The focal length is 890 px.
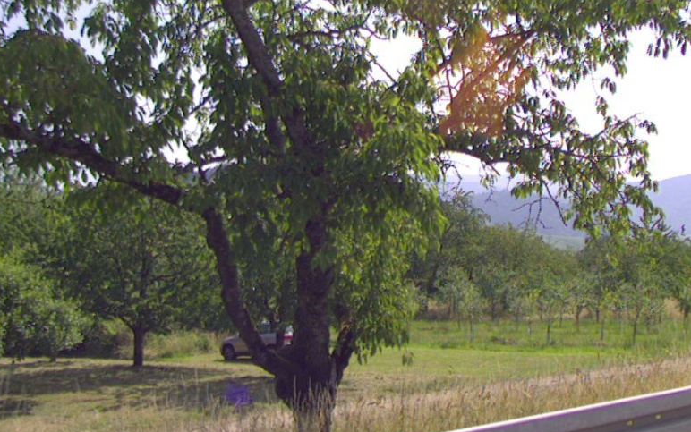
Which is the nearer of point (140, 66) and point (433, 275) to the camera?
point (140, 66)

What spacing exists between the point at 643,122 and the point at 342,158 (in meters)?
3.92

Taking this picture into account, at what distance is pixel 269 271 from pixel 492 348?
108 feet

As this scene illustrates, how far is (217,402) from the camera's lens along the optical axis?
21040 mm

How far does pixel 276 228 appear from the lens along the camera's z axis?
25.8 ft

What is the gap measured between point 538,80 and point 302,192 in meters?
3.74

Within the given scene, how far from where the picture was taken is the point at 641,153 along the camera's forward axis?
955cm

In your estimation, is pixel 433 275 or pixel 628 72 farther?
pixel 433 275

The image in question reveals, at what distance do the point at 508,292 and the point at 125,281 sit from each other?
3612 cm

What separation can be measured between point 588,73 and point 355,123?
15.2 ft

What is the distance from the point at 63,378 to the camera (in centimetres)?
2723

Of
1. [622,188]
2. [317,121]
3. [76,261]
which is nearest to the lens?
[317,121]

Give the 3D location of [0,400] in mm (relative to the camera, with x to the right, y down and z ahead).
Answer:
(-9151, 4684, 22859)

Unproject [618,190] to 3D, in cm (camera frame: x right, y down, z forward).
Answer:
(288, -26, 963)

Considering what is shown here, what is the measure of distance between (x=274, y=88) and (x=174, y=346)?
33.7 metres

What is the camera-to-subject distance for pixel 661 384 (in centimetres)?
1018

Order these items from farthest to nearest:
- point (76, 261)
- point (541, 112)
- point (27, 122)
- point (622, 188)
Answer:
1. point (76, 261)
2. point (541, 112)
3. point (622, 188)
4. point (27, 122)

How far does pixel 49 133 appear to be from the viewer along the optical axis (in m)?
7.14

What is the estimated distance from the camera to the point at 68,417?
19194mm

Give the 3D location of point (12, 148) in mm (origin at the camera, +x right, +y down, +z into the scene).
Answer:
(-3163, -624, 8280)

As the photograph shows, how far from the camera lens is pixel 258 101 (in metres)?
7.62

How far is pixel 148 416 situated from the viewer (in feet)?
62.1

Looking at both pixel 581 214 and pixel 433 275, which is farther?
pixel 433 275
